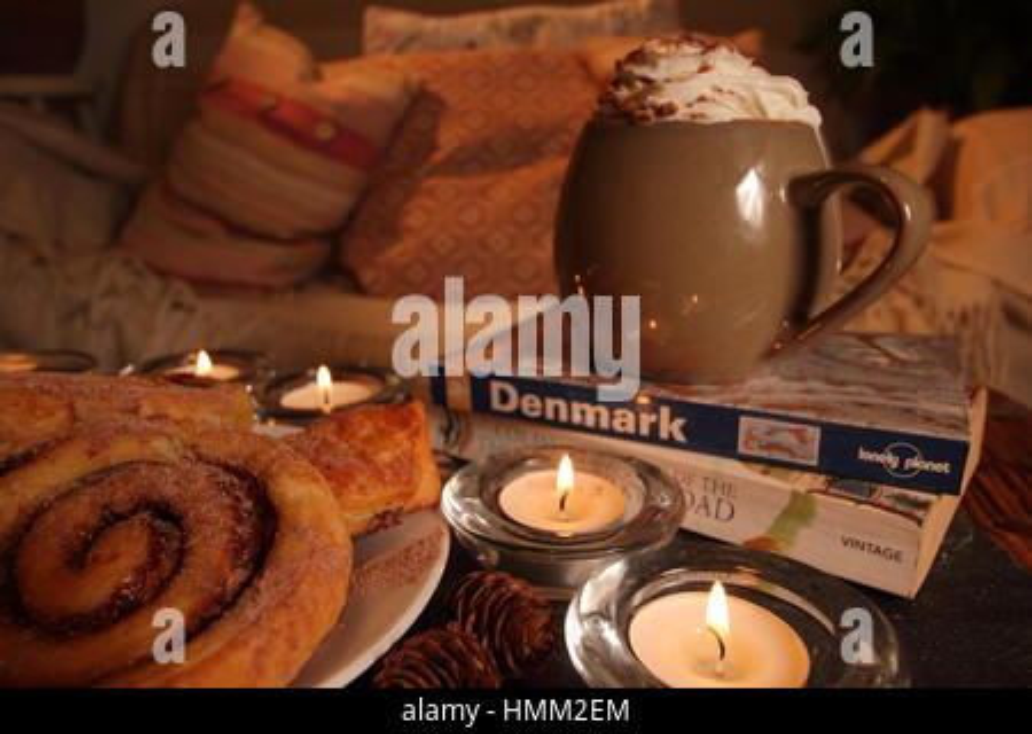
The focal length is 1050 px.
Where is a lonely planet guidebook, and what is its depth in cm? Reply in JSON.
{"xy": [774, 409], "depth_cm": 37.4}
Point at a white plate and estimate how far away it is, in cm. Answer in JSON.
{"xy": [381, 602], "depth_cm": 29.9}
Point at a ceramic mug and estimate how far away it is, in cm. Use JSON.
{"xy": [721, 239], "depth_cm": 37.3}
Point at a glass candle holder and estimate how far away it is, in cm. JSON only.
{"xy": [757, 627], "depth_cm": 30.6}
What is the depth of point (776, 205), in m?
0.37
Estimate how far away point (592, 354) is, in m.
0.42
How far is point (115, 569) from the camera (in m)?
0.28
